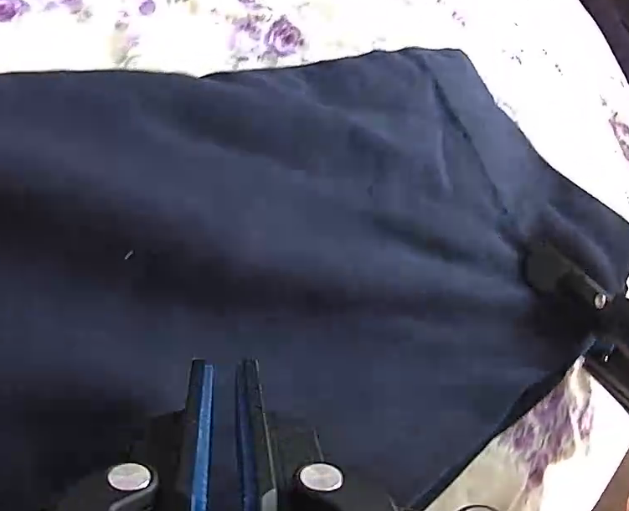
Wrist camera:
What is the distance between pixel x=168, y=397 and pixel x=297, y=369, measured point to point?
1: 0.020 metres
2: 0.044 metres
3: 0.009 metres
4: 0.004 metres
2: 0.044 metres
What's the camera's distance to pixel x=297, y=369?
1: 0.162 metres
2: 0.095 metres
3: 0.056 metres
1: 0.162 metres
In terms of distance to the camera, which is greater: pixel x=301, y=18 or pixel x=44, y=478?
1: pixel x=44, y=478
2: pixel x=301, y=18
2: pixel x=301, y=18
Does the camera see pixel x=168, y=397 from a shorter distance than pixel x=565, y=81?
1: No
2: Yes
2: Yes
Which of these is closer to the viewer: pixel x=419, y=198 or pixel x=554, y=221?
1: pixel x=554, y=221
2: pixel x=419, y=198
2: pixel x=419, y=198
